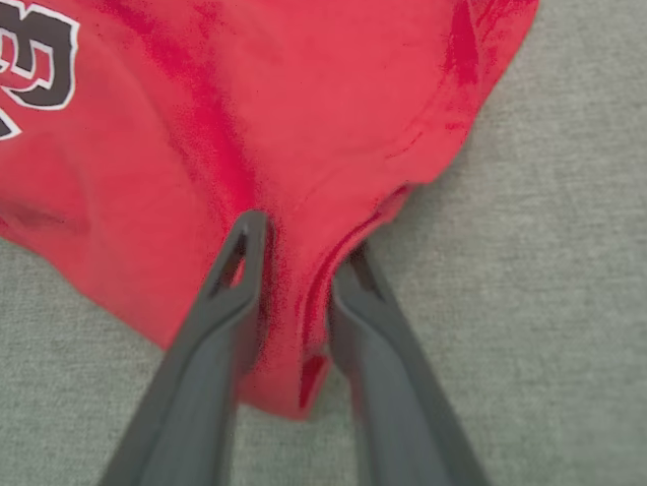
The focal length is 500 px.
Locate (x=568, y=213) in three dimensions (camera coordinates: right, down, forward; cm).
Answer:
(6.6, -0.8, 13.7)

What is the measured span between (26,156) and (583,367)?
173 mm

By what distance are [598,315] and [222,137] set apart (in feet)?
0.377

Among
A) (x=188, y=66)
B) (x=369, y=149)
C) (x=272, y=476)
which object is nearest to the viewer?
(x=272, y=476)

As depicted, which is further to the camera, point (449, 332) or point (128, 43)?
point (128, 43)

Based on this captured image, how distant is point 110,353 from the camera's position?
5.75 inches

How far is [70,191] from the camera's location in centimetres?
15.3

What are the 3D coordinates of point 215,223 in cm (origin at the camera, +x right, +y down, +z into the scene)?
(-3.1, -0.6, 14.1)

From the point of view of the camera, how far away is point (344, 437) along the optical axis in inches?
4.90

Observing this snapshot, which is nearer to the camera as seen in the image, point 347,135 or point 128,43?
point 347,135

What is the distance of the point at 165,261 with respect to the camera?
13.7 cm

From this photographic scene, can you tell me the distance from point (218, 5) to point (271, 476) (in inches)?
6.03

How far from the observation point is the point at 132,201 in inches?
5.70

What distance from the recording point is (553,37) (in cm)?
16.5

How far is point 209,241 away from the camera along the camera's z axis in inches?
5.41

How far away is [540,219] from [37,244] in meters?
0.156

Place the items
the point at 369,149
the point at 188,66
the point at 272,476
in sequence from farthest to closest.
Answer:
1. the point at 188,66
2. the point at 369,149
3. the point at 272,476

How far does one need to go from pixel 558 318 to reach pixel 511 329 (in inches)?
0.46

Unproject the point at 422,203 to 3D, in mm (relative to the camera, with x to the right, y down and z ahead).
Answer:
(29, -12, 146)

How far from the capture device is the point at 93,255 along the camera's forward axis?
0.143 m

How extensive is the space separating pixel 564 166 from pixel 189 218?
0.109m

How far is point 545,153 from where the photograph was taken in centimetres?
14.6
